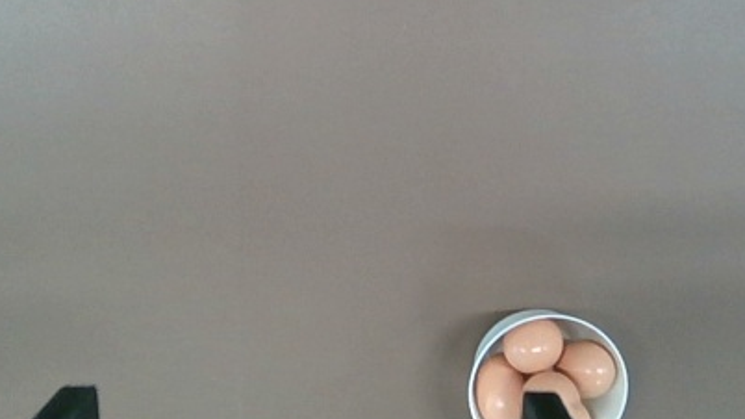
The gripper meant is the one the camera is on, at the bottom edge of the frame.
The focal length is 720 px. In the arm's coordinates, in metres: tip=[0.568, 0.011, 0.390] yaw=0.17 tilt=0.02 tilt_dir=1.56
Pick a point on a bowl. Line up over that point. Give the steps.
Bowl: pixel (479, 401)
Spot straight below the gripper: (343, 177)
Error right in the picture ≈ 0.099 m
Error up in the picture ≈ -0.164 m
Picture right, in the arm's axes = (cos(yaw), sin(yaw)) = (cos(0.17), sin(0.17)) = (0.986, 0.169)
Picture up, in the arm's axes = (-sin(yaw), cos(yaw)) = (-0.169, 0.986)
Move = error right × picture right + error up × picture up = 0.099 × (0.986, 0.169) + (-0.164) × (-0.169, 0.986) = (0.125, -0.145) m
New position = tip + move = (0.568, 0.011) + (0.125, -0.145) = (0.693, -0.134) m
Distance to move = √(0.125² + (-0.145)²) = 0.191 m
Lined up before moving (within 0.02 m)? 0.191 ≥ 0.02, so no
